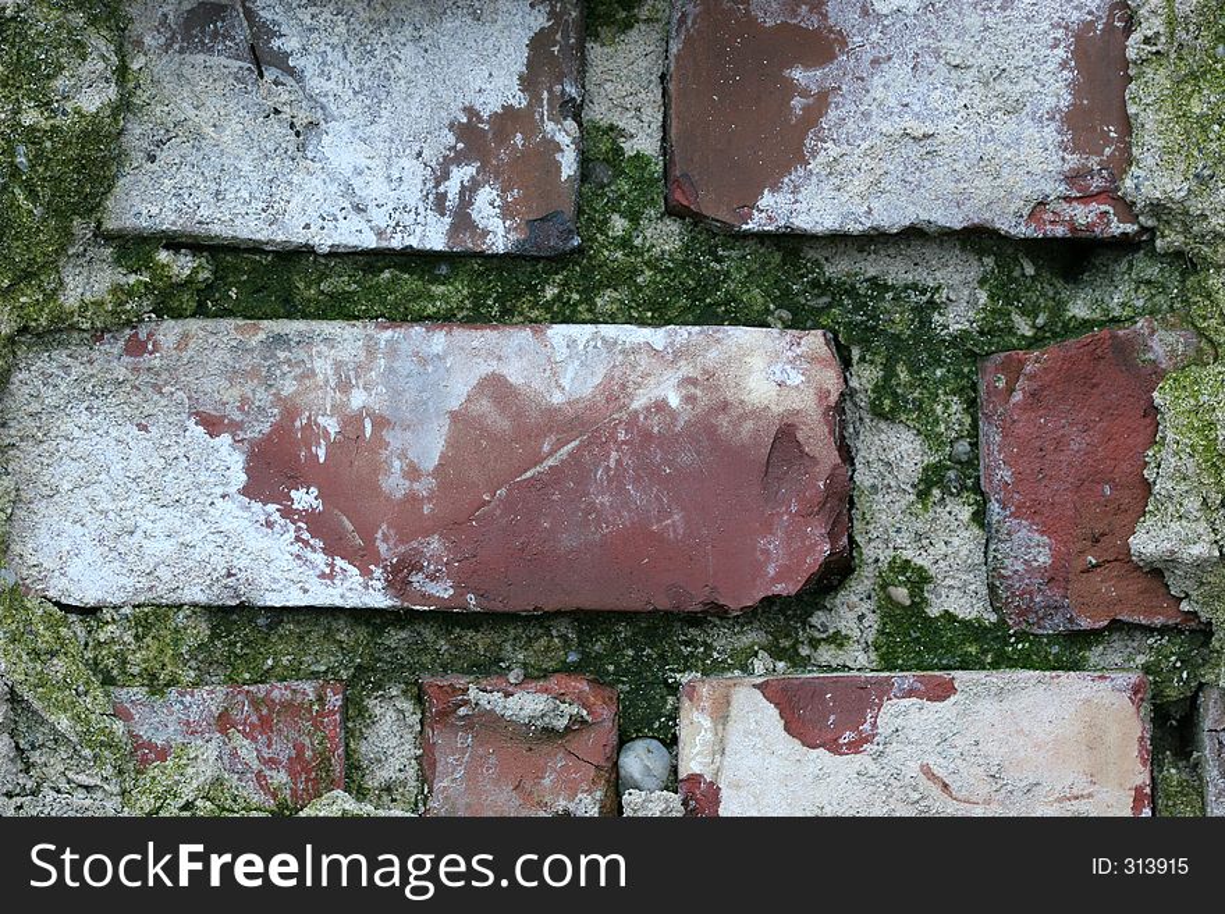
The camera's distance to the weathered brick at 918,747 comes out to 41 cm.
